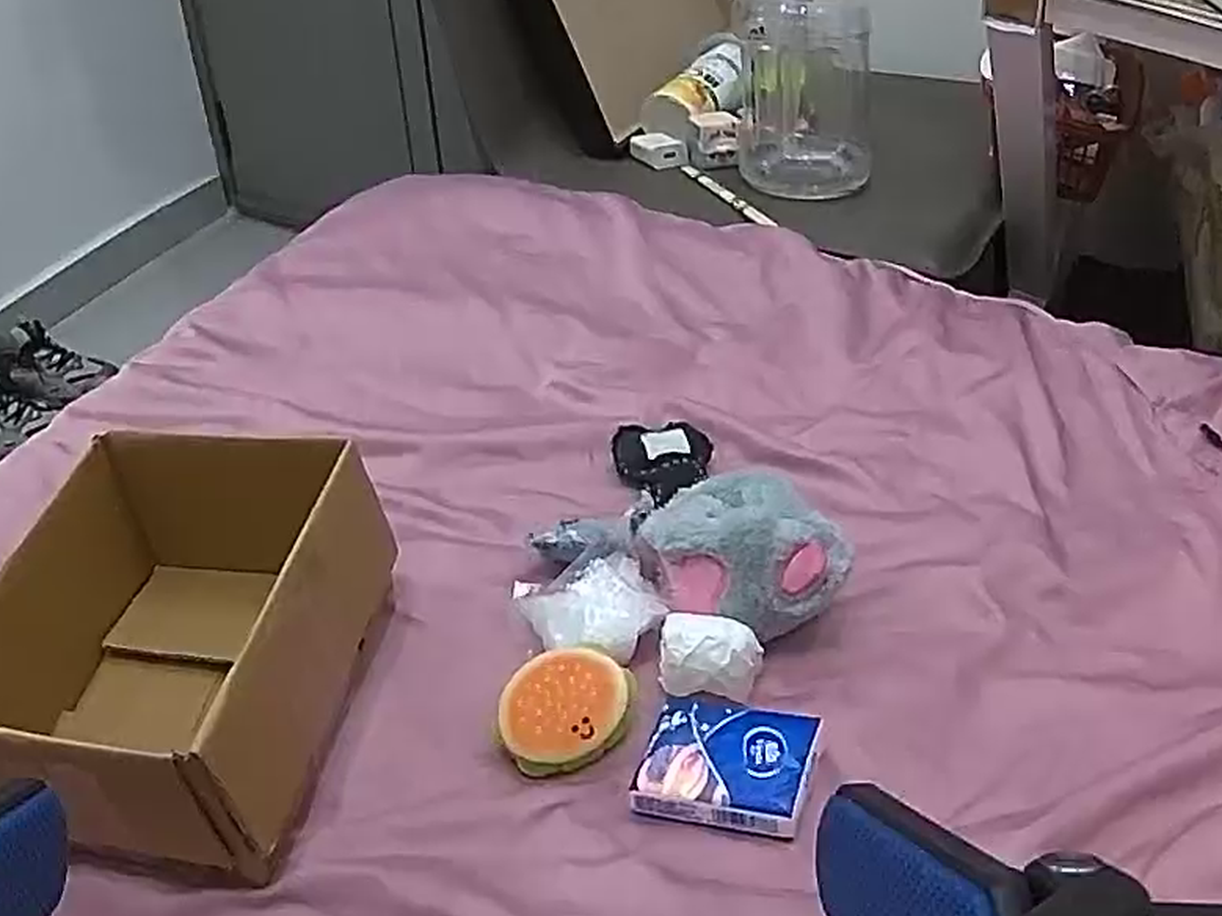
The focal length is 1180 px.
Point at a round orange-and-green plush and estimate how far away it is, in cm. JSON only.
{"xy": [563, 708], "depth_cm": 48.2}
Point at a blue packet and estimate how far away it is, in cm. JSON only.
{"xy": [720, 764], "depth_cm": 45.4}
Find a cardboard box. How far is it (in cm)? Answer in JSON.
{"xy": [163, 651], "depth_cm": 58.9}
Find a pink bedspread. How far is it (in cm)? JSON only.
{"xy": [1087, 631], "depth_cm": 50.2}
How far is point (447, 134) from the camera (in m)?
1.618
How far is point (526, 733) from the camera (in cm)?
48.0
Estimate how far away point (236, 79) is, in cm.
182.8
